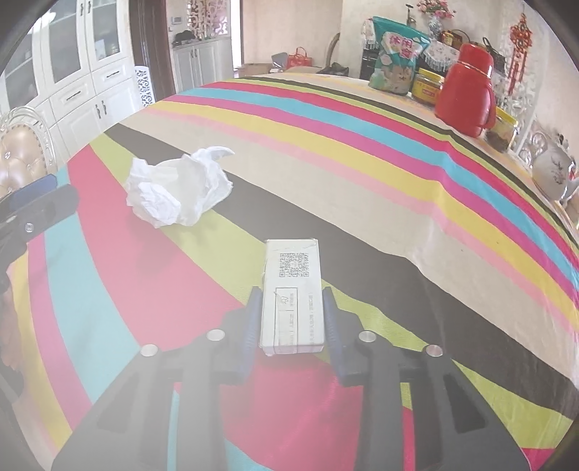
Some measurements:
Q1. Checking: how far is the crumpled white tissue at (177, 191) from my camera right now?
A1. 5.4 inches.

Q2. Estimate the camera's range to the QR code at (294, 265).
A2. 4.9 inches.

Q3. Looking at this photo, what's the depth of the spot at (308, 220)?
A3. 6.6 inches.

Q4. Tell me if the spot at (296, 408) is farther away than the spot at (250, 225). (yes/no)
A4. No.

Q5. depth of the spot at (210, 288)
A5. 5.2 inches.

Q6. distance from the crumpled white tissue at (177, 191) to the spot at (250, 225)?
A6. 2.3 inches.

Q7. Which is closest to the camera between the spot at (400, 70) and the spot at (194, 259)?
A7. The spot at (194, 259).

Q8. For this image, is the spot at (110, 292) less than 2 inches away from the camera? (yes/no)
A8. No.

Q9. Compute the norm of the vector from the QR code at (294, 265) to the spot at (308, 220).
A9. 2.1 inches.

